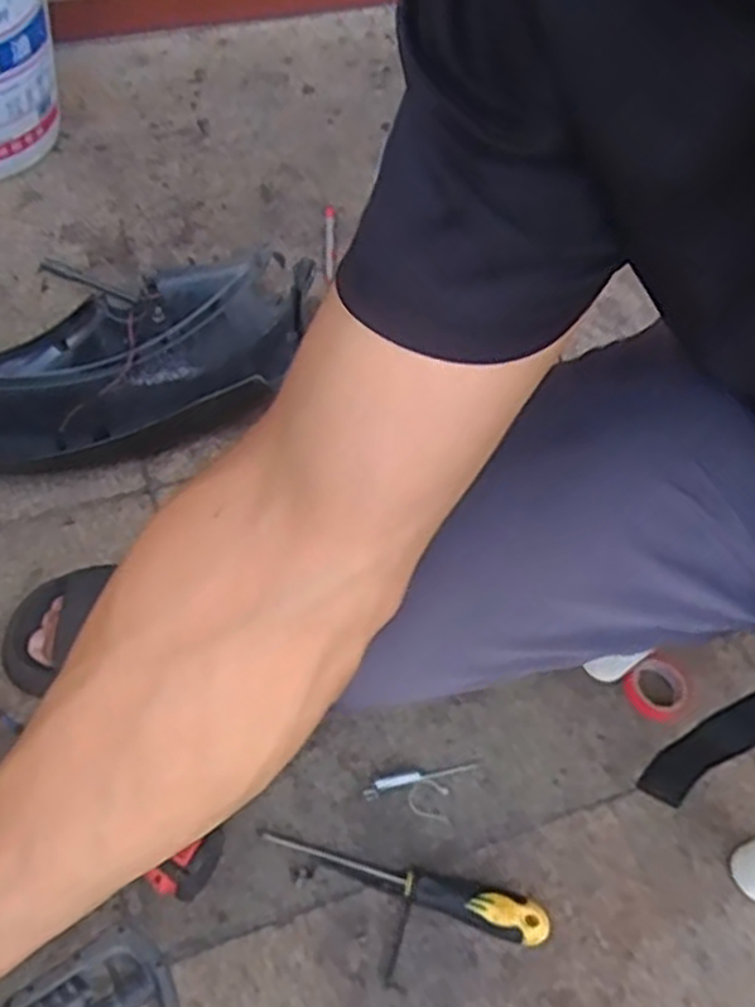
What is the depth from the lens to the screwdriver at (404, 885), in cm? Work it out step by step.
Edges: (260, 831), (549, 939)
Real size across the line of sight ≈ 24.0 cm
Apparent size = √((549 - 260)² + (939 - 831)²) = 309 px
Focal length ≈ 860 px
Depth = focal length · real size / apparent size = 860 · 24.0 / 309 = 66.8 cm
